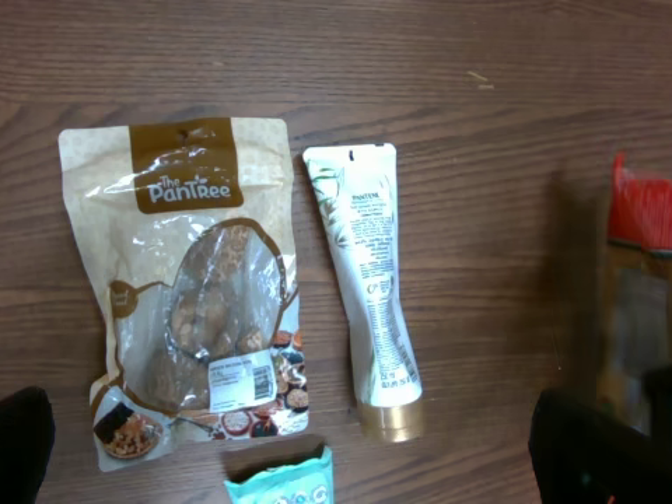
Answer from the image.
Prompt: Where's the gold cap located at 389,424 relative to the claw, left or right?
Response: right

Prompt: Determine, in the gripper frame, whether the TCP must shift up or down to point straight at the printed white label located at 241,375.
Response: down

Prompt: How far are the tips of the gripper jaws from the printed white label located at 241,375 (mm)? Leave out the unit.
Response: 227

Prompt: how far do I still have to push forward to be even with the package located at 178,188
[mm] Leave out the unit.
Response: 215

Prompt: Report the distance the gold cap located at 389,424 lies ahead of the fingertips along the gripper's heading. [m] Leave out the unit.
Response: 0.156

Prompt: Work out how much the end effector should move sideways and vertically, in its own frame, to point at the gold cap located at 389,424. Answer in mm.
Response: 72 to the right, then 170 down

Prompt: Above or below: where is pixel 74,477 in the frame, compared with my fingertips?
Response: below

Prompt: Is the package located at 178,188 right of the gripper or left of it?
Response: left

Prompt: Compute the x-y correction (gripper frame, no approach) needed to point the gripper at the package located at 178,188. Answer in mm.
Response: 69 to the left, then 20 down

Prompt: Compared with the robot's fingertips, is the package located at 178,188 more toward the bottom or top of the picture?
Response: top

